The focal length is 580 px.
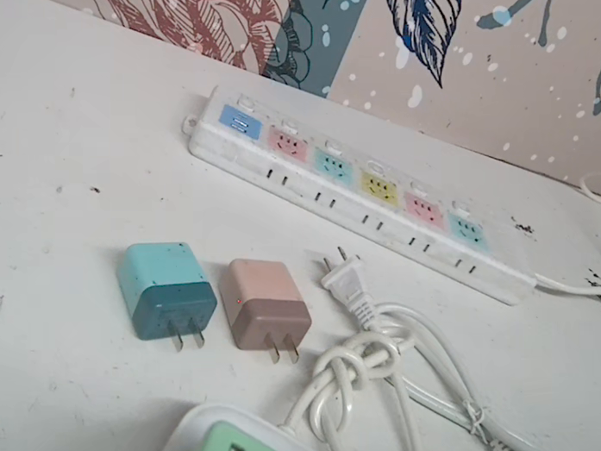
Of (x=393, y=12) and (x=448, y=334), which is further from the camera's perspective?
(x=393, y=12)

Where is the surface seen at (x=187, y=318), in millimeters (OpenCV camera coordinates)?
(-62, 45, 312)

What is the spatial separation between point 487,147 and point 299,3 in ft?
1.099

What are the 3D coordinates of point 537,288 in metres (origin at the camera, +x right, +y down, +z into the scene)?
(0.212, 0.050, 0.562)

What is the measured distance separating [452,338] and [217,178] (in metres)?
0.205

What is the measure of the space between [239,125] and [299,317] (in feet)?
0.588

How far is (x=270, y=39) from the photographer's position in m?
0.657

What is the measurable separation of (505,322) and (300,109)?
0.274 meters

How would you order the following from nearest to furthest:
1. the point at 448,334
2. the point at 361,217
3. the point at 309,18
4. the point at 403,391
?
the point at 403,391, the point at 448,334, the point at 361,217, the point at 309,18

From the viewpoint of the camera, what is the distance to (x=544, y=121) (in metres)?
0.809

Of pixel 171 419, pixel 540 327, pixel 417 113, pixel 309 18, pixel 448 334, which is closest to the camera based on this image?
pixel 171 419

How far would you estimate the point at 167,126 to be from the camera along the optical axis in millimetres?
469

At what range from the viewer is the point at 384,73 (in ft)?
2.353

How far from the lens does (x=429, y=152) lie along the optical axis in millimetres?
687

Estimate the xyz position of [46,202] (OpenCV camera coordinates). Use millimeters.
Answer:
(-156, -14, 344)

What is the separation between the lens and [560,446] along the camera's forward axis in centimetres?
41.3

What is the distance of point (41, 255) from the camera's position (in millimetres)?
314

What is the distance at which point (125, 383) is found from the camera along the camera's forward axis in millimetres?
285

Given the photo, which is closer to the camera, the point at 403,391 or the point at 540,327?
the point at 403,391

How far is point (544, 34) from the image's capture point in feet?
2.406

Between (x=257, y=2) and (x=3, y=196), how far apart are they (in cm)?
39.2

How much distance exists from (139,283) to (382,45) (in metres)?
0.490

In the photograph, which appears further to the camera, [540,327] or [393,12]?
[393,12]
